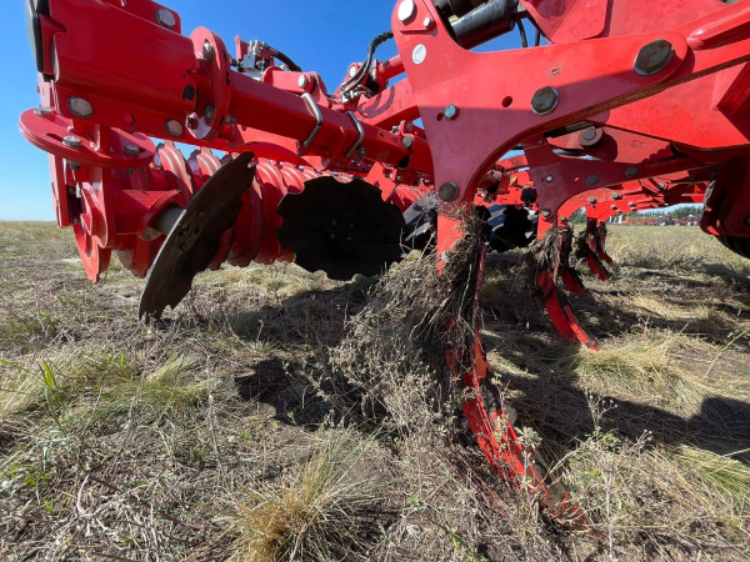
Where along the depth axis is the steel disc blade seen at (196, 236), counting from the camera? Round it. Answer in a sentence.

The steel disc blade seen at (196, 236) is at a depth of 101 centimeters.

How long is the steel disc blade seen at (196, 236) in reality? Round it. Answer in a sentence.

The span of the steel disc blade seen at (196, 236) along its longest direction is 48 centimeters.

